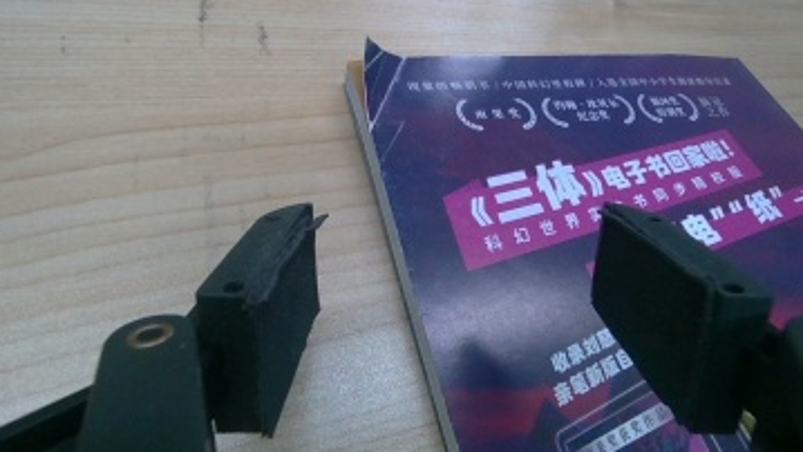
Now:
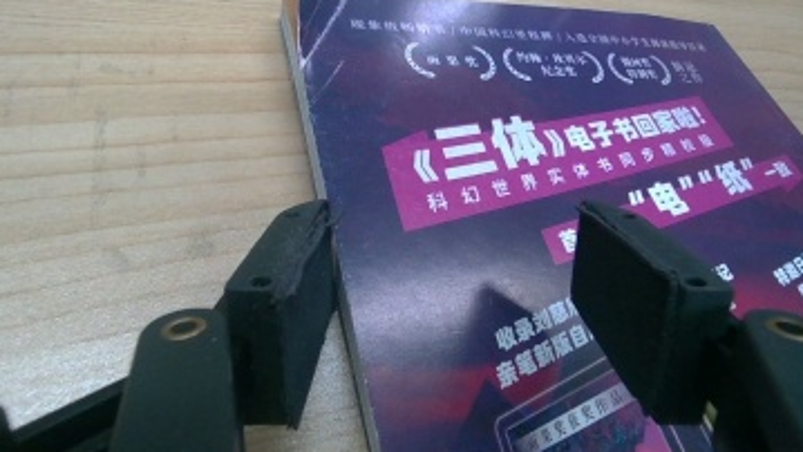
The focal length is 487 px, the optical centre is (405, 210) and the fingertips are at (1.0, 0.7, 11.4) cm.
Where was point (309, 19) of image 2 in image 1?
[374, 86]
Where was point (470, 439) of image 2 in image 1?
[535, 451]
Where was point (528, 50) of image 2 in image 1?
[564, 98]
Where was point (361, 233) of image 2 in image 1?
[431, 275]
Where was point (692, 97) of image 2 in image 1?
[719, 130]
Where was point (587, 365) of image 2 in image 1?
[633, 385]
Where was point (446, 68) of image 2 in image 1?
[492, 121]
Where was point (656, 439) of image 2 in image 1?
[700, 451]
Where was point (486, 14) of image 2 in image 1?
[523, 67]
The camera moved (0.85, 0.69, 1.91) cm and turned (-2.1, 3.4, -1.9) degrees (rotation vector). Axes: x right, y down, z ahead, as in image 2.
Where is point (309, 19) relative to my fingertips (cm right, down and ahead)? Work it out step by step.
Match in image 1: (374, 86)
Lens distortion: small
Without the rotation = (374, 86) rotated by (2.1, -3.4, 1.9) degrees = (349, 65)
Shift in y = 65 - 19 = 46 px
Pixels from centre = 65 - 210 = -145 px
Depth = (focal length × move down - pixels from centre × move ahead) / shift = (487 × 0.69 - (-145) × 1.91) / 46 = (336.03 - (-276.95)) / 46 = 612.98 / 46 = 13.3 cm
Right of the camera = (x - centre x) × depth / focal length = (309 - 405) × 13.3 / 487 = -2.6 cm
Down from the camera = (y - centre y) × depth / focal length = (19 - 210) × 13.3 / 487 = -5.2 cm
Offset = (right, down, depth) - fingertips = (-2.6, -5.2, 13.3) - (1.0, 0.7, 11.4) = (-3.6, -5.9, 1.9) cm
Between the fingers? no
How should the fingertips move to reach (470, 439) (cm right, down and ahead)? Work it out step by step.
Match in image 1: (535, 451)
Lens distortion: small
Without the rotation = (535, 451) rotated by (2.1, -3.4, 1.9) degrees = (495, 430)
Shift in x = 495 - 470 = 25 px
Pixels from centre = 495 - 405 = 90 px
Depth = (focal length × move right - pixels from centre × move ahead) / shift = (487 × 0.85 - 90 × 1.91) / 25 = (413.95 - 171.9) / 25 = 242.05 / 25 = 9.7 cm
Right of the camera = (x - centre x) × depth / focal length = (470 - 405) × 9.7 / 487 = 1.3 cm
Down from the camera = (y - centre y) × depth / focal length = (439 - 210) × 9.7 / 487 = 4.6 cm
Offset = (right, down, depth) - fingertips = (1.3, 4.6, 9.7) - (1.0, 0.7, 11.4) = (0.3, 3.9, -1.7) cm
Between the fingers? no
